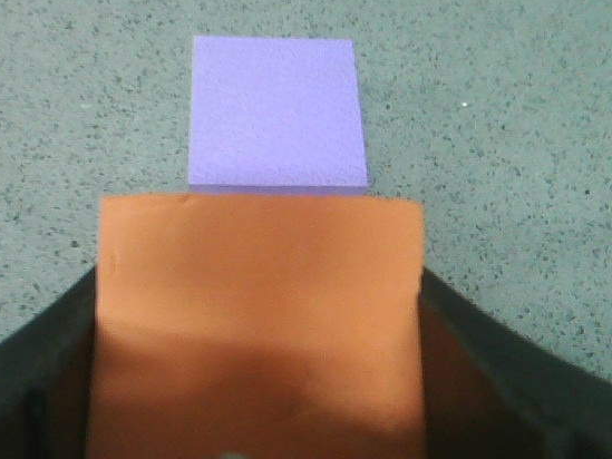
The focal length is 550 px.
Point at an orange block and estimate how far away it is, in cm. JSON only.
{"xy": [259, 316], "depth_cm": 9.3}
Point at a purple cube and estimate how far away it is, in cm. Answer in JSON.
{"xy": [275, 118], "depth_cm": 19.0}
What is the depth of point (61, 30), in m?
0.27
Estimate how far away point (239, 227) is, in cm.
9.6
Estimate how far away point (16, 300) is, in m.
0.22
